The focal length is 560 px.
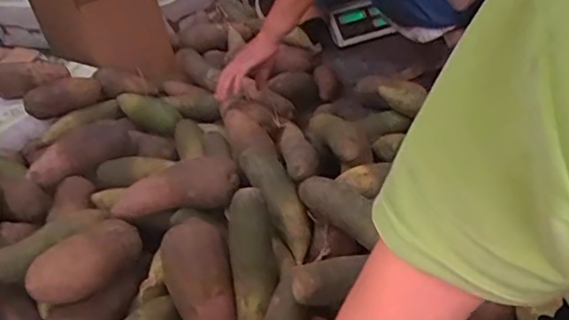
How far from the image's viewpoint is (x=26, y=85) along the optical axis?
127.9cm

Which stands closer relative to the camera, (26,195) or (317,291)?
(317,291)

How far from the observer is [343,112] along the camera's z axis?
1.27 meters

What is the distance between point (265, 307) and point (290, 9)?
0.54 m

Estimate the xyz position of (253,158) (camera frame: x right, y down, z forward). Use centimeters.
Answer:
(-4.4, -0.1, 81.9)

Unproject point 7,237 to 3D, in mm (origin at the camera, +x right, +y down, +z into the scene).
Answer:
(-404, 115, 847)

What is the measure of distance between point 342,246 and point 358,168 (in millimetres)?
126

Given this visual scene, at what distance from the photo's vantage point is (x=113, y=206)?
85.2cm

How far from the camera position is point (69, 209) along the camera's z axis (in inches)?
35.87

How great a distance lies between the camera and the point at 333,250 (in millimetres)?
748

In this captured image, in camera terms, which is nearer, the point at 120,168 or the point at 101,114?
the point at 120,168

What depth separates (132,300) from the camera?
2.571 ft

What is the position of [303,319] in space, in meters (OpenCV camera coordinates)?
(0.023, 0.192, 0.661)

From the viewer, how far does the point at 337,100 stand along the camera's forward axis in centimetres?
127.8

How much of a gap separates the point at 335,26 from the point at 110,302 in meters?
0.99

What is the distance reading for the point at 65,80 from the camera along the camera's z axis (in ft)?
3.97

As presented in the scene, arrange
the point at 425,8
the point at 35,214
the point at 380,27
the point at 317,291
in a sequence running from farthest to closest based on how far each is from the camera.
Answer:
1. the point at 380,27
2. the point at 425,8
3. the point at 35,214
4. the point at 317,291

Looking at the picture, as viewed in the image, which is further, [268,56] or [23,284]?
[268,56]

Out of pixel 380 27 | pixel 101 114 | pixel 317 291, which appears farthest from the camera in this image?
pixel 380 27

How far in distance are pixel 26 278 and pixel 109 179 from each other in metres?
0.28

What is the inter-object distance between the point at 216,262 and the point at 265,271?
0.06m

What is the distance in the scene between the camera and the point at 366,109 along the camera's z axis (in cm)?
120.9

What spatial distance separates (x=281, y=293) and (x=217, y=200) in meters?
0.20
